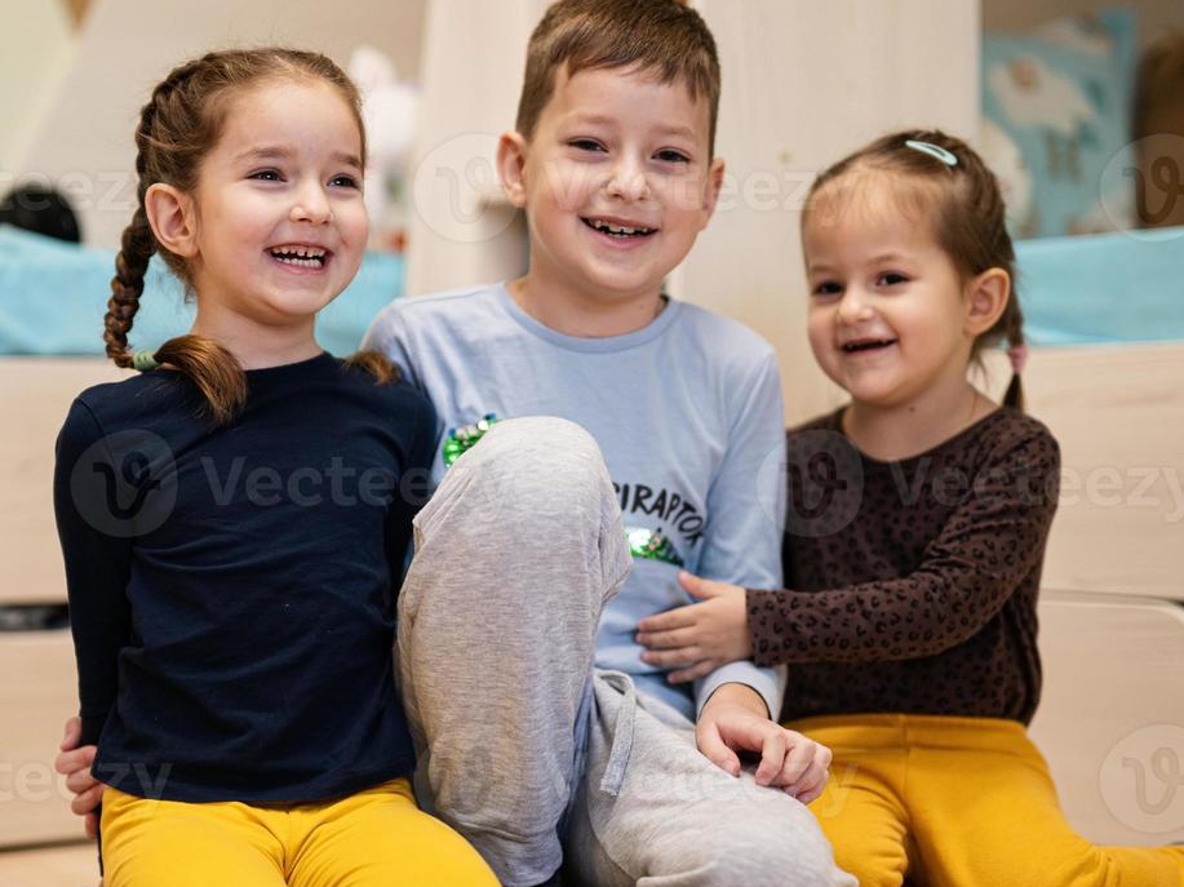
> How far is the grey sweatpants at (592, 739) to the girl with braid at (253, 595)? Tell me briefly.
About 30cm, straight-line.
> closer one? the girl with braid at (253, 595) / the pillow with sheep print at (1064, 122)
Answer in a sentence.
That's the girl with braid.
